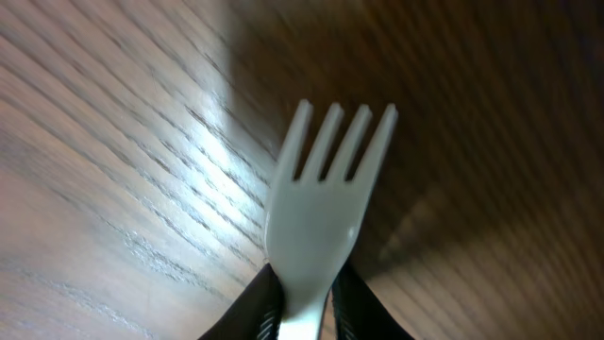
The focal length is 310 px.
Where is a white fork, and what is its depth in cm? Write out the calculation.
Location: (315, 209)
Edges: (268, 198), (359, 229)
Size in pixels = √((359 - 268)² + (229 - 198)²) = 96 px
Actual size ≈ 2.4 cm
Distance = focal length × actual size / size in pixels = 310 × 2.4 / 96 = 7.8 cm
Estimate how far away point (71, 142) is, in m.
0.077
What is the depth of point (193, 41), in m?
0.062
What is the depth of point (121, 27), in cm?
6.2
